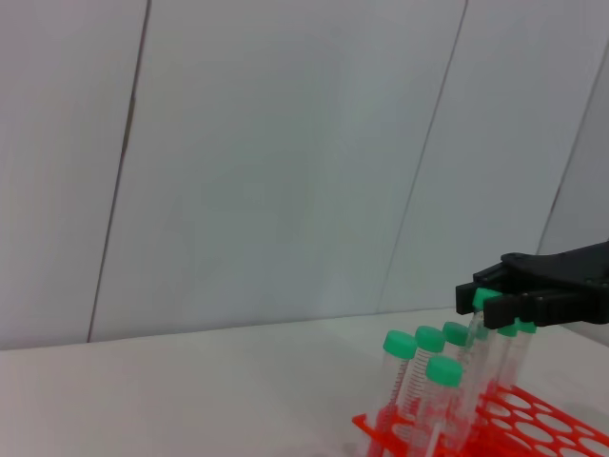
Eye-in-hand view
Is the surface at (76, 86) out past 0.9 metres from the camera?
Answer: No.
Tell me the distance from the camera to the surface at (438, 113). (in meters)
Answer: 0.738 metres from the camera.
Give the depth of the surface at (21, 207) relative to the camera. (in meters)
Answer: The camera is 0.464 metres from the surface at (21, 207).
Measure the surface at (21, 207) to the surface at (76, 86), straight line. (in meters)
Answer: 0.105 metres
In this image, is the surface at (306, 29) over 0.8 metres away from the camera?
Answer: No.
